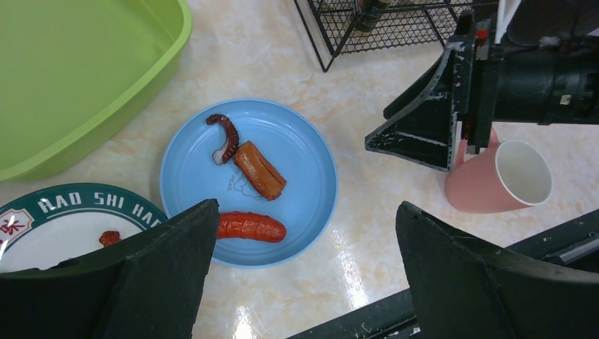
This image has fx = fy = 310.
my fingertips and the red sausage at (244,225), less than 30 centimeters apart?
A. Yes B. No
Answer:
A
Is the gripper currently to the right of the blue plate at (196,180), so that it must move left?
A. No B. Yes
Answer:
B
Which of the pink mug at (485,187) and the green tub at (90,52) is closer to the fingertips of the robot arm?
A. the pink mug B. the green tub
Answer:
A
Distance from the jaw tips to the blue plate at (196,180) along the approach axis?
A. 13.3 centimeters B. 21.0 centimeters
Answer:
A
